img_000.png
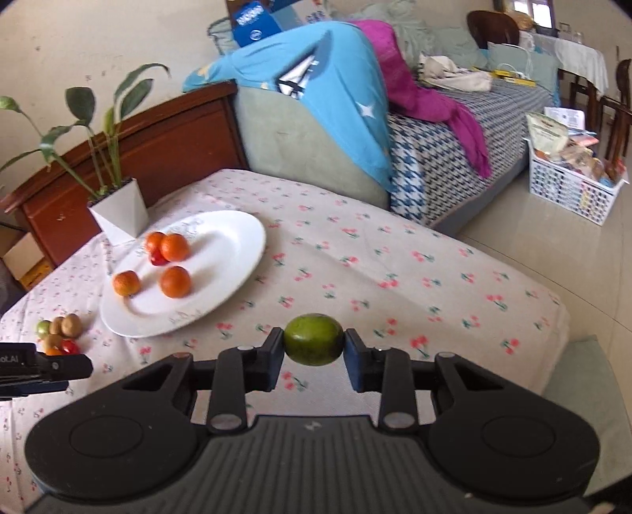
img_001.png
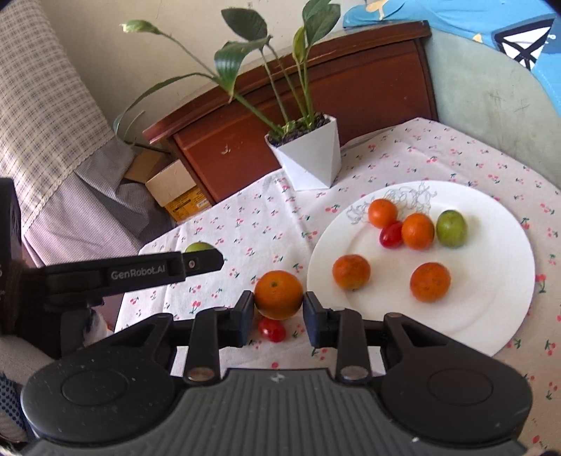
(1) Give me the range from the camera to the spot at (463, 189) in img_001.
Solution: Roughly 21 centimeters from the viewpoint.
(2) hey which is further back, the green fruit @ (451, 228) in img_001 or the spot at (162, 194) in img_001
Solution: The spot at (162, 194) in img_001, I'd say.
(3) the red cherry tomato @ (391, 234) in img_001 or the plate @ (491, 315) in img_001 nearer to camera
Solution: The plate sits closer.
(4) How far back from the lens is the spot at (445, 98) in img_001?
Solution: It's roughly 35 centimeters from the lens.
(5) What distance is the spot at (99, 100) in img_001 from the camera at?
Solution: Maybe 61 centimeters.
